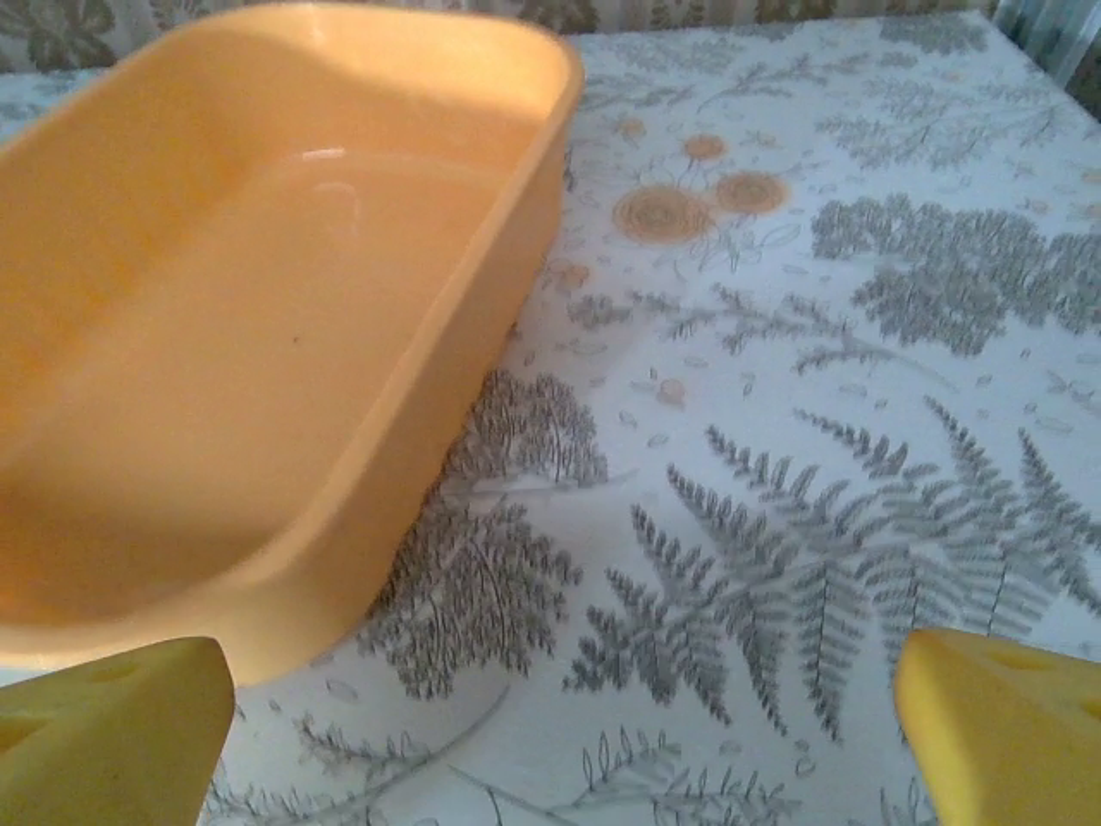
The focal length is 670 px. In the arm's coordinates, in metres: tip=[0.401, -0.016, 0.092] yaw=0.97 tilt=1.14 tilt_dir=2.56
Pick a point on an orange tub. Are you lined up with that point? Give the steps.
Orange tub: at (277, 236)
Going straight down, the gripper lands at: (575, 785)
Offset right in the picture ≈ -0.114 m
Offset up in the picture ≈ 0.197 m
Picture right, in the arm's axes = (cos(yaw), sin(yaw)) = (cos(0.97), sin(0.97)) = (0.565, 0.825)
Picture up, in the arm's axes = (-sin(yaw), cos(yaw)) = (-0.825, 0.565)
Move = offset right · picture right + offset up · picture up = -0.114 · (0.565, 0.825) + 0.197 · (-0.825, 0.565) = (-0.227, 0.017) m
Target = tip + move = (0.401, -0.016) + (-0.227, 0.017) = (0.174, 0.001) m
Distance to move = √((-0.227)² + 0.017²) = 0.228 m
Lined up (within 0.02 m)? 0.228 ≥ 0.02, so no
